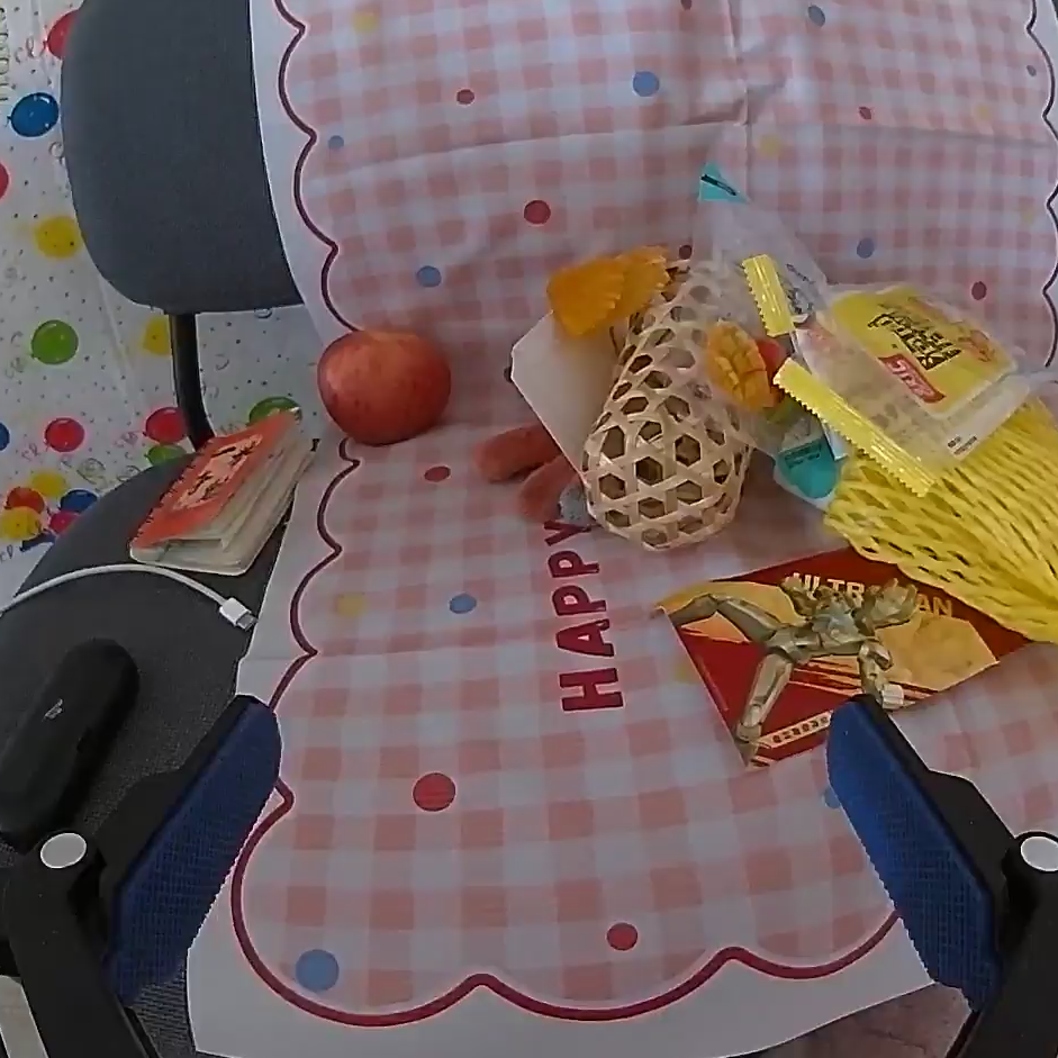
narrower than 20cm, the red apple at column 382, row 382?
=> yes
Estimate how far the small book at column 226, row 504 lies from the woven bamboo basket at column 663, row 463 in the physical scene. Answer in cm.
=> 21.7cm
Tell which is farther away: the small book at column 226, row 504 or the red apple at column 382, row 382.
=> the red apple
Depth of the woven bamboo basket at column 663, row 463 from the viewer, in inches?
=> 10.3in
